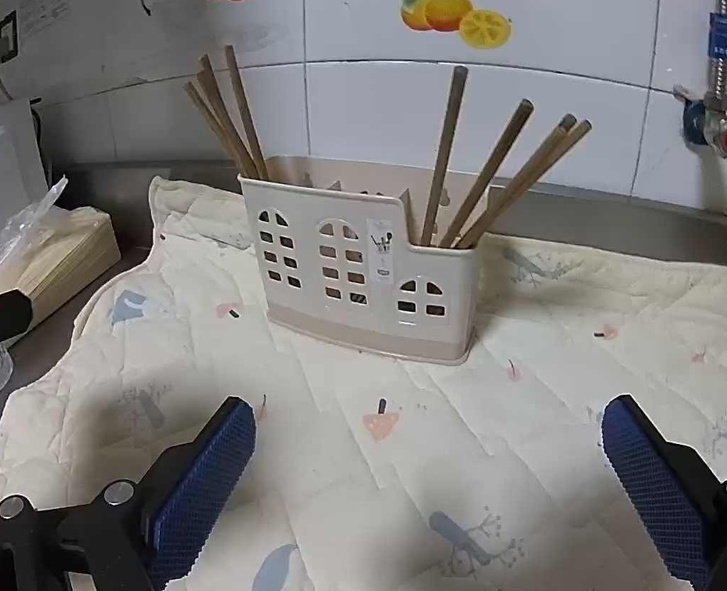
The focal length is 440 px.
Taking the quilted cloth at (399, 472) as the closer one, how much farther is the cream plastic utensil holder at (356, 272)?
[1] 6.0 cm
[2] 11.0 cm
=> [1]
What distance is the spot at (217, 6) from the camera at?
[1] 38.5 cm
[2] 9.5 cm
[3] 4.7 cm
[4] 19.2 cm
=> [1]
Is the camera more than 30 cm away from the spot at (65, 133)?
[1] Yes
[2] No
=> [1]
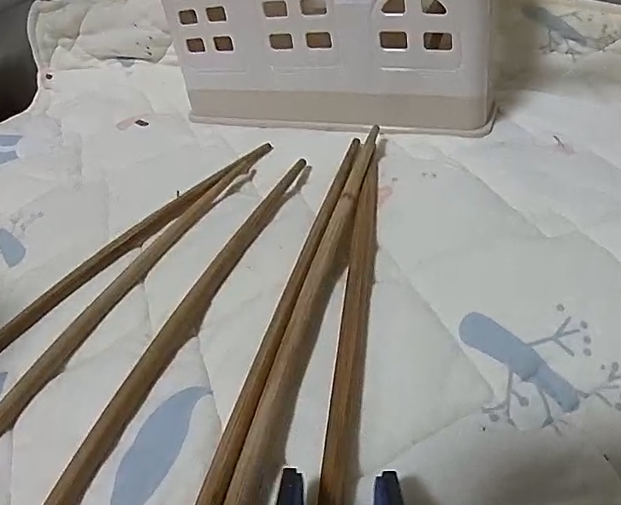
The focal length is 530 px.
What distance is the chopsticks at (298, 292) from the camera at?
[1] 10.8 cm
[2] 6.3 cm
[3] 18.4 cm
=> [3]
Is the camera more than 10 cm away from the spot at (227, 138)?
[1] Yes
[2] No
=> [1]
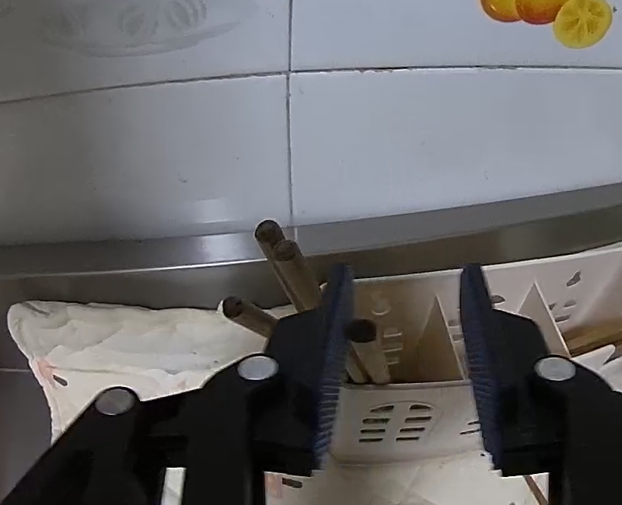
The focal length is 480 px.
What distance is the quilted cloth at (153, 338) from the camera at?
[1] 44.2 cm
[2] 96.8 cm
[3] 65.4 cm
[4] 29.8 cm
=> [4]
Is the camera more than 64 cm away from the spot at (459, 245)?
[1] No
[2] Yes
=> [1]
